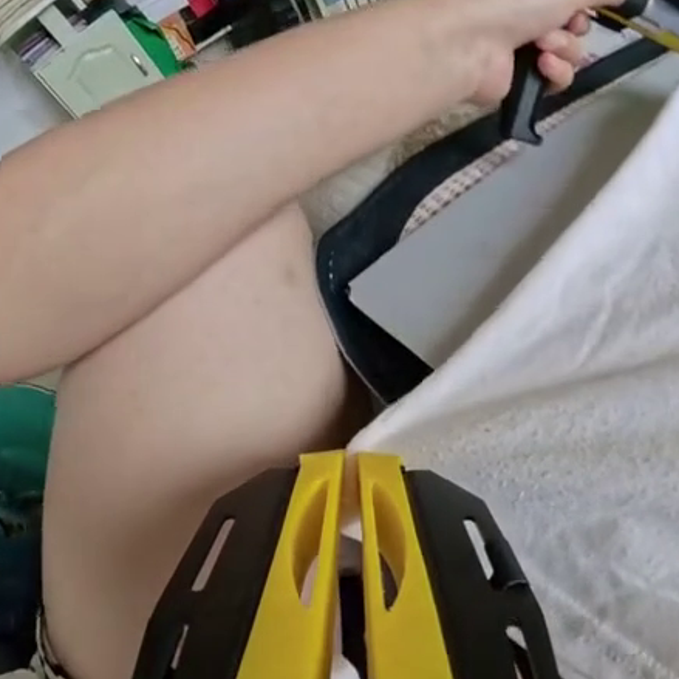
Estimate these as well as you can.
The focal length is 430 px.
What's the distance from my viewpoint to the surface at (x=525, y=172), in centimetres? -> 33.9 centimetres
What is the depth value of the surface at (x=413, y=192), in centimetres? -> 36.2 centimetres
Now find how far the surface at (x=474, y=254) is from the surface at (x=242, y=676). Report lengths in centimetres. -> 29.6 centimetres
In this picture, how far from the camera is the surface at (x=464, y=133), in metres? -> 0.392 metres
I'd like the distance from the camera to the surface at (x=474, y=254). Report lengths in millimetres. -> 303 millimetres
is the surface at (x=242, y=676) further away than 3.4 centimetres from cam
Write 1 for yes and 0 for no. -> 1
